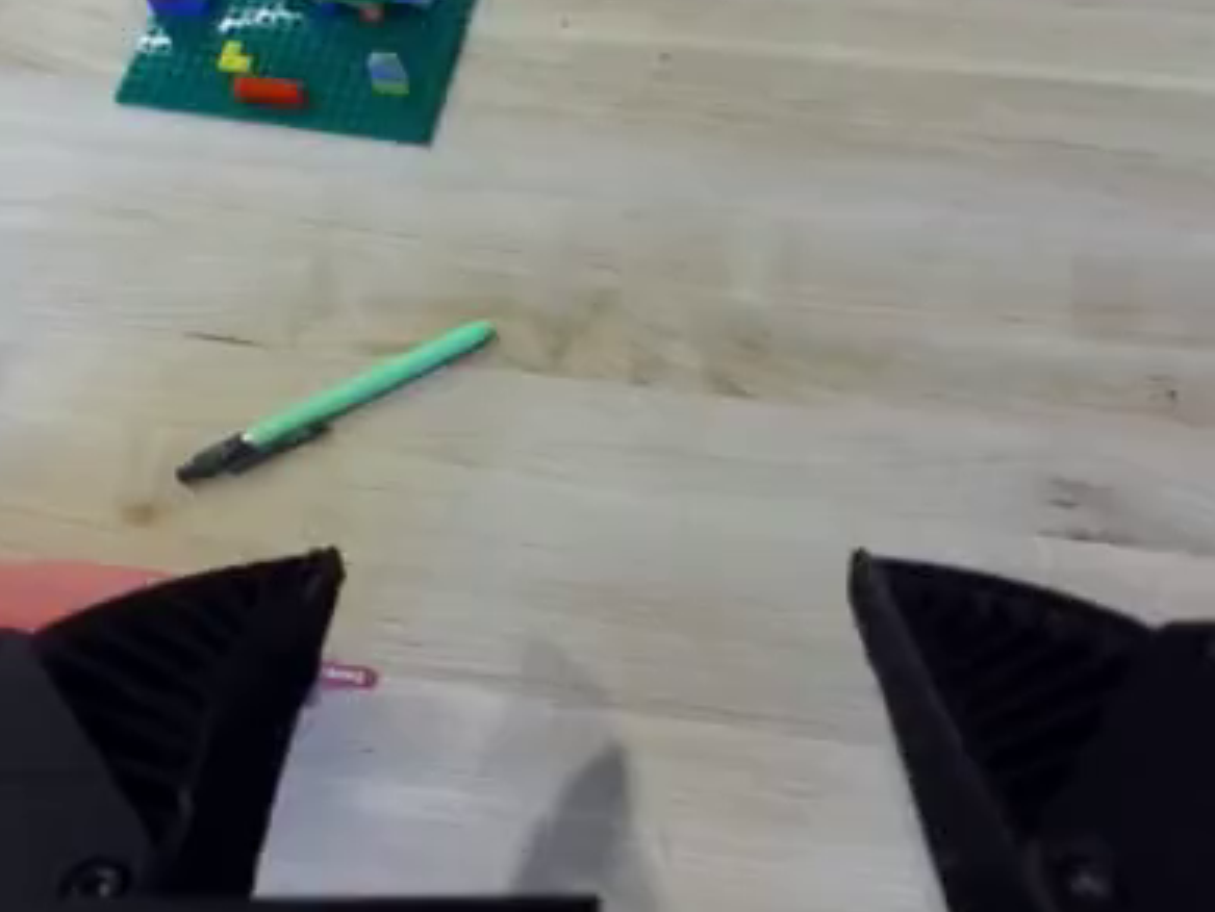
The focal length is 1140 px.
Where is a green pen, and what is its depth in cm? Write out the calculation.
Position in the image: (298, 423)
Opposite edges: (178, 480), (491, 332)
Span in the image = sqrt((491 - 178)**2 + (480 - 332)**2) = 346 px
Real span ~ 14.6 cm
Distance = focal length * real span / span in the image = 1140 * 14.6 / 346 = 48.1 cm
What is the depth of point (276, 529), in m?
0.473
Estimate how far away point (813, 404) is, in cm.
48.0
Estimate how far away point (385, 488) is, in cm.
47.7
